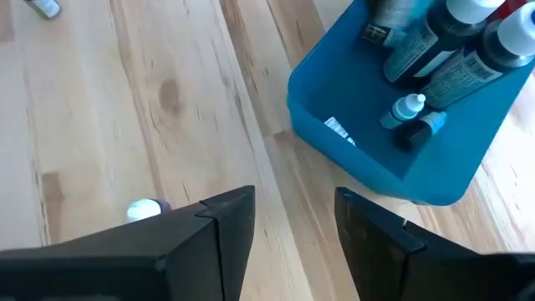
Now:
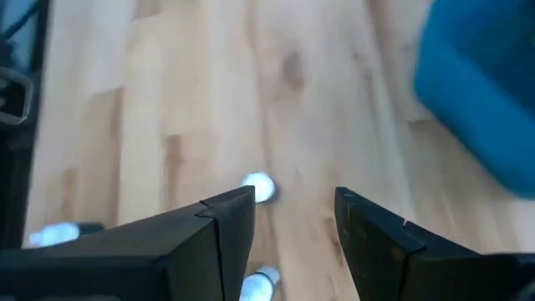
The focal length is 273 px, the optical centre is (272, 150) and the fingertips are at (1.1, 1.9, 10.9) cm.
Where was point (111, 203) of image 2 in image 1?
out of view
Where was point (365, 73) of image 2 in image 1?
[235, 97]
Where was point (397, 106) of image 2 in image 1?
[264, 124]
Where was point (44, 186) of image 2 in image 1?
out of view
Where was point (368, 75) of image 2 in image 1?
[237, 99]
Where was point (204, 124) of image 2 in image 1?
[84, 157]
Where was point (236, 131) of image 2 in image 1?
[119, 160]
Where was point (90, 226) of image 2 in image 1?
out of view
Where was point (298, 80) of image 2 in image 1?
[176, 106]
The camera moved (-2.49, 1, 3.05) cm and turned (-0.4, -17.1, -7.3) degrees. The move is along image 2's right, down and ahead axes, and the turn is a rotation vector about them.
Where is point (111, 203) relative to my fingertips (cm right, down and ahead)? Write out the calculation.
Same point in image 1: out of view, so can't triangulate
Depth ≈ 22.2 cm
Right of the camera ≈ -13.3 cm
Down from the camera ≈ 4.3 cm
From the fingertips = (right, down, depth) − fingertips = (-13.3, 4.3, 22.2) − (1.1, 1.9, 10.9) = (-14.4, 2.4, 11.3) cm
Between the fingers? no
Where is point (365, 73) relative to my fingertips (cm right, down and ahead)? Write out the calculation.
Same point in image 1: (235, 97)
Lens distortion: small
Corrected for the turn = (235, 97) rotated by (0.4, 17.1, 7.3) degrees = (324, 96)
Shift in x = 324 − 365 = -41 px
Pixels from centre = 324 − 272 = 52 px
Depth = (focal length × move right − pixels from centre × move ahead) ÷ shift = (273 × (-2.49) − 52 × 3.05) ÷ (-41) = (-679.77 − 158.6) ÷ (-41) = -838.37 ÷ (-41) = 20.4 cm
Right of the camera = (x − centre x) × depth ÷ focal length = (365 − 272) × 20.4 ÷ 273 = 6.9 cm
Down from the camera = (y − centre y) × depth ÷ focal length = (73 − 150) × 20.4 ÷ 273 = -5.8 cm
From the fingertips = (right, down, depth) − fingertips = (6.9, -5.8, 20.4) − (1.1, 1.9, 10.9) = (5.8, -7.7, 9.5) cm
Between the fingers? no
